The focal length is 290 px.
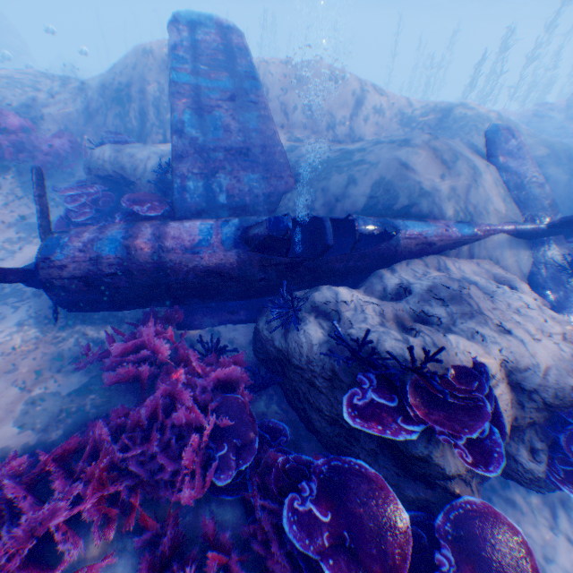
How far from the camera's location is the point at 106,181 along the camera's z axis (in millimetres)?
7305

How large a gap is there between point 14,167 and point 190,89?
19.6 ft

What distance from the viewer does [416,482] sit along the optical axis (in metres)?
3.28

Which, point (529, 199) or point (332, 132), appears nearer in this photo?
point (529, 199)

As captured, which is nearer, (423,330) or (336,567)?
(336,567)

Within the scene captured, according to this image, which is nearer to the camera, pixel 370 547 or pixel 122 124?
pixel 370 547

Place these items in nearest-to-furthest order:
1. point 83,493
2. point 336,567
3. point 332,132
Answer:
point 336,567 → point 83,493 → point 332,132

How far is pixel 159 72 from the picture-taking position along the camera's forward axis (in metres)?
9.09

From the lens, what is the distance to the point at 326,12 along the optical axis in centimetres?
5816

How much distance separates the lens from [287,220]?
4168 mm

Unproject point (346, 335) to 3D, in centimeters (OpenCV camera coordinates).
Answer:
(76, 61, 359)

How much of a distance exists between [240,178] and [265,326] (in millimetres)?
3451

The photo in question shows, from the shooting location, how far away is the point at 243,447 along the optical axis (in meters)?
3.47

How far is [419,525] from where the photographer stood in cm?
317

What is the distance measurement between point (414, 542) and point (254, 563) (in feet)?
5.52

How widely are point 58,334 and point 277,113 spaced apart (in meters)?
8.11

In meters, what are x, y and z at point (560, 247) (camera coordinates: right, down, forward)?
(5.38, -0.76, 5.61)

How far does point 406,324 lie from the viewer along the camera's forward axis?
3.88 meters

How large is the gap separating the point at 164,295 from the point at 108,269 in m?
0.85

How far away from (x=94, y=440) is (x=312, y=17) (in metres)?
88.0

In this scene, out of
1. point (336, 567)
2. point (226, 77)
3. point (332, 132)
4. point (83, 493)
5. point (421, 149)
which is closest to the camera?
point (336, 567)

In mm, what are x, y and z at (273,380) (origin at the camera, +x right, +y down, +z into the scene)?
(-205, 1491, 4523)

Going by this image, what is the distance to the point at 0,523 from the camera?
8.58ft
